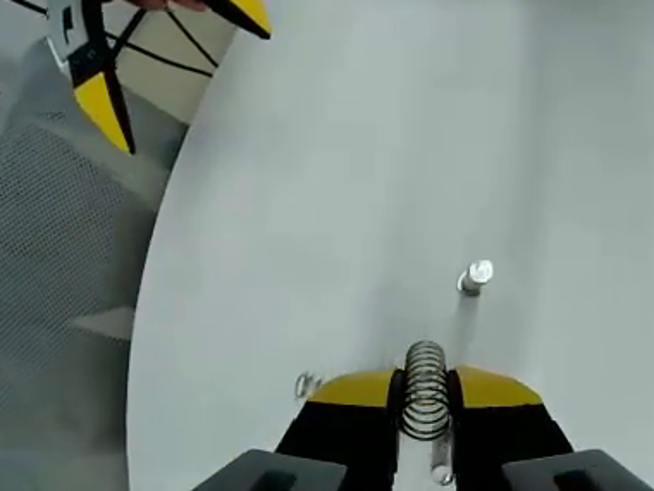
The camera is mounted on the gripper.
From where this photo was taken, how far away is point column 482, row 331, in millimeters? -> 200 mm
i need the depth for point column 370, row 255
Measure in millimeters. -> 230 mm
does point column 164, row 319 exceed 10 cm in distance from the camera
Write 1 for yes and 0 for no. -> 1
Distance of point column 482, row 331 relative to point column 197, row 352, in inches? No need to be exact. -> 8 in
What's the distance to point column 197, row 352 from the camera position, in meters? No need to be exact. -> 0.25 m
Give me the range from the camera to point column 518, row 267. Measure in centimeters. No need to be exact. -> 20 cm
